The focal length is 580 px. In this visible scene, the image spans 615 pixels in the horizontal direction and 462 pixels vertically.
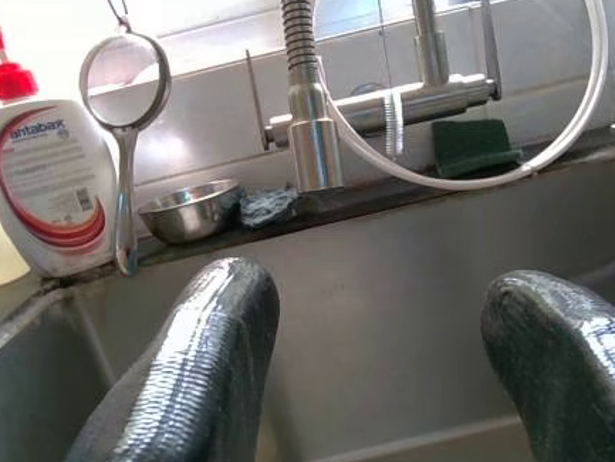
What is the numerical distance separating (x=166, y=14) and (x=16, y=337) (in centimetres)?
32.4

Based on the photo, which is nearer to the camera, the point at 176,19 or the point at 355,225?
the point at 355,225

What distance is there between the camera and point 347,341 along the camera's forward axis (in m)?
0.472

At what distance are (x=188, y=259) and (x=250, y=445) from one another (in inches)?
14.92

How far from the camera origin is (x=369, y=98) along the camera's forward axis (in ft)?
1.431

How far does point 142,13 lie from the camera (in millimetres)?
538

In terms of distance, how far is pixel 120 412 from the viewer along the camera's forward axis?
6.0 cm

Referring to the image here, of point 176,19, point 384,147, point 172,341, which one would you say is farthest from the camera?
point 176,19

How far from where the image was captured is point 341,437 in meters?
0.493

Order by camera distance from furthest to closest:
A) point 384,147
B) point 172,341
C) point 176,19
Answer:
point 176,19 > point 384,147 > point 172,341

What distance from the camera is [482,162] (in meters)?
0.443

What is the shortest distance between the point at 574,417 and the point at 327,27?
1.500 feet

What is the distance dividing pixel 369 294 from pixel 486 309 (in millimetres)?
367

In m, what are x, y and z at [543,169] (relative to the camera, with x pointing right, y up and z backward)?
(0.186, 0.048, -0.434)

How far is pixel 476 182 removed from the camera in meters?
0.420

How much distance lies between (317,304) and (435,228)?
11.4 cm

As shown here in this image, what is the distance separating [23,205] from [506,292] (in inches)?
16.91

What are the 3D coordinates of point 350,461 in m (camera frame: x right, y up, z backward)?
(0.039, -0.206, -0.497)

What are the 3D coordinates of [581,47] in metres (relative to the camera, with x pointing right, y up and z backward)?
(0.233, 0.156, -0.469)

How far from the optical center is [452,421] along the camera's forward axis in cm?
49.2

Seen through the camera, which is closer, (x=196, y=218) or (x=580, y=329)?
(x=580, y=329)

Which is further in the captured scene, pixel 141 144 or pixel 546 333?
pixel 141 144

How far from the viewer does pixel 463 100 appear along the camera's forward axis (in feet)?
1.447
